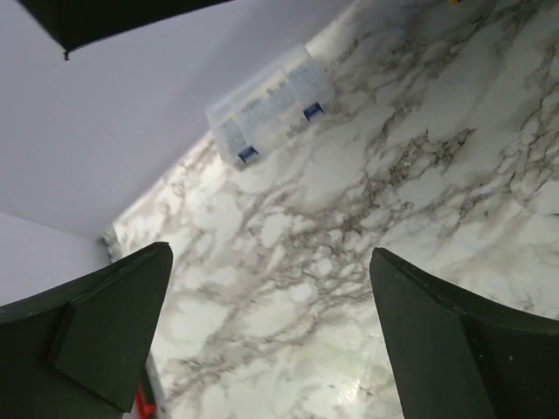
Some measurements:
> Which is farther out, the spot at pixel (508, 168) or the spot at pixel (103, 91)?
the spot at pixel (103, 91)
> Quick check: how far is the spot at pixel (252, 119) from the spot at pixel (103, 91) in centimeters?
around 22.9 cm
> From the viewpoint of this shot, is the spot at pixel (252, 119) under 120 cm away? Return a boolean.
true
